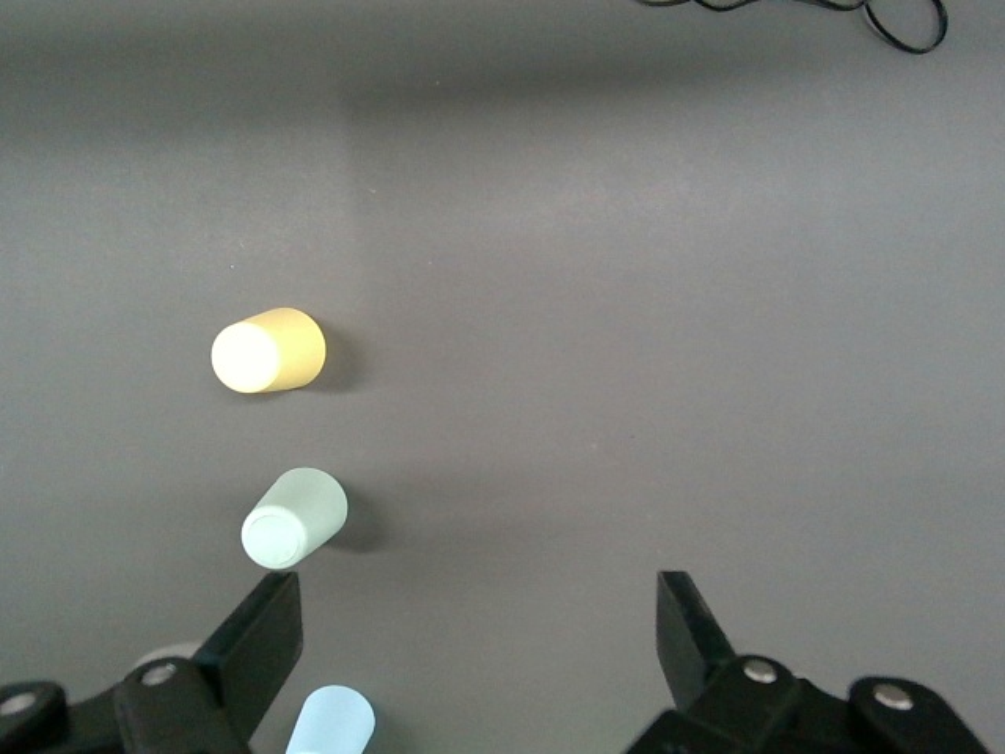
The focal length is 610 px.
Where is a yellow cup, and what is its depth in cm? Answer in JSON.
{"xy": [270, 352], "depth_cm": 48.6}
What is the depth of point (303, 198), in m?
0.547
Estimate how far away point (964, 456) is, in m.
0.568
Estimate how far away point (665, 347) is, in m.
0.559
